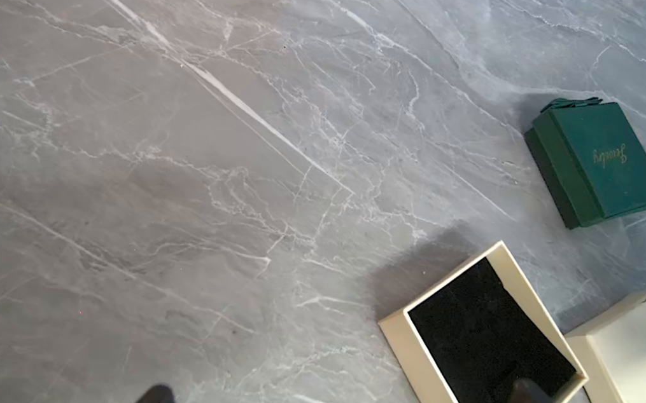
(1) Say whether pixel (x=177, y=384) is located less than 19 inches from the camera that shot this.
Solution: yes
(2) Is pixel (x=112, y=366) out past 6.2 inches from the camera?
Solution: yes
(3) With pixel (x=2, y=218) as zero, what's the depth of pixel (x=645, y=380)?
Solution: 2.2 inches
